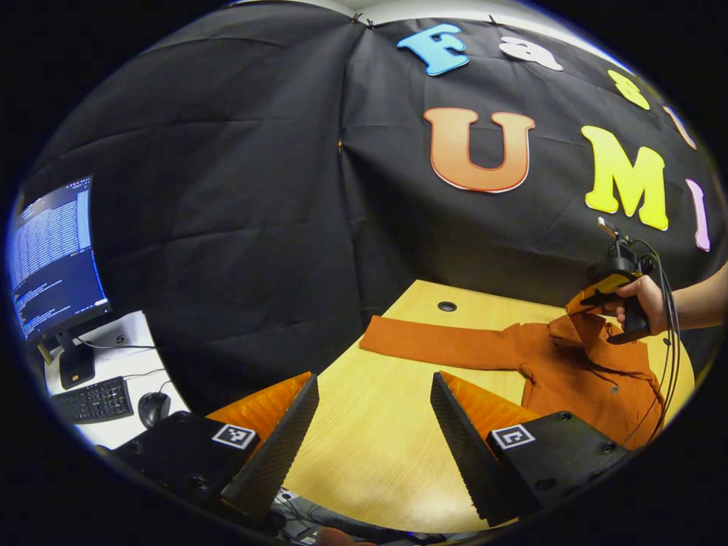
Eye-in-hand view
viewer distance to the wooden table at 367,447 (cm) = 22.7
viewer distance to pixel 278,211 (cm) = 59.6
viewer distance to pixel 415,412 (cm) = 28.3
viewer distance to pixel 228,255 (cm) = 53.8
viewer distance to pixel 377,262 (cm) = 78.6
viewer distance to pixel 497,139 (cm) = 48.4
